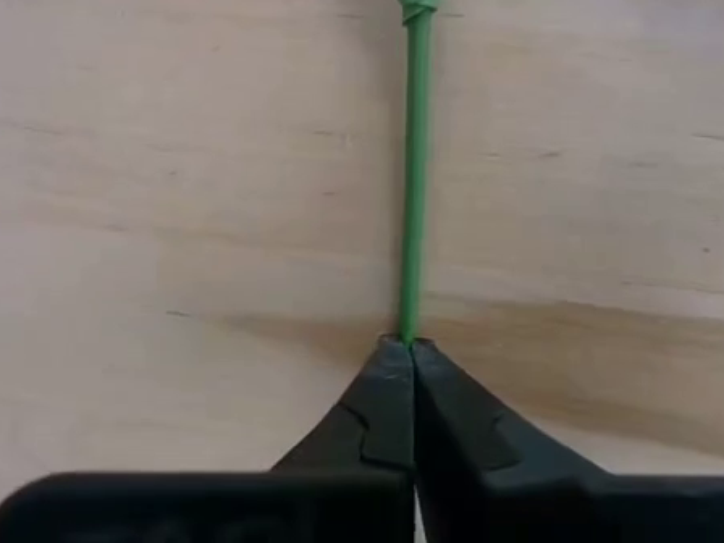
Input: Tell me the distance between the camera and the long green stem at (412, 160). Measure in inches. Just the number.
Output: 3.3
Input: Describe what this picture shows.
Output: A gripper's two dark fingers meet at the lower end of a thin, straight green stick-like object, with pale wood behind it.
Input: the depth at the spot at pixel (204, 152)? Measure in inches. Just the number.
Output: 3.5
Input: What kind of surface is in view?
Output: It's a light wooden surface with visible grain.
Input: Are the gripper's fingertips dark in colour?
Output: Yes, they're black or very dark.
